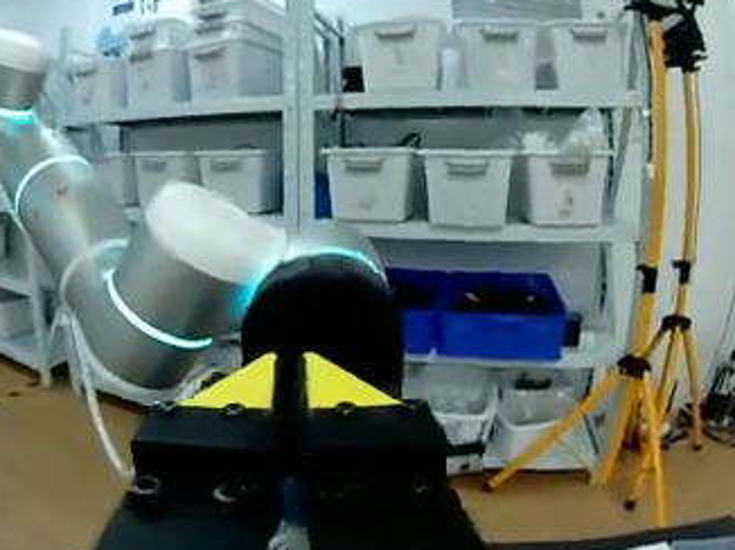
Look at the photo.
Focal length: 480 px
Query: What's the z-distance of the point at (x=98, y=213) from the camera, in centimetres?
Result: The camera is 38.8 centimetres from the point at (x=98, y=213).
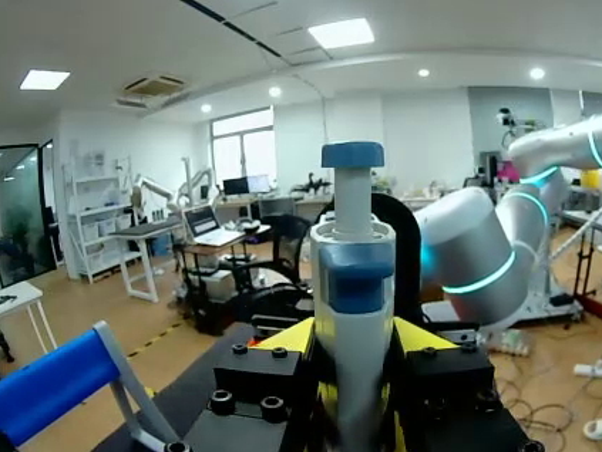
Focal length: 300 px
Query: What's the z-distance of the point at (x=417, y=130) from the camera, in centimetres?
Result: The camera is 476.7 centimetres from the point at (x=417, y=130).
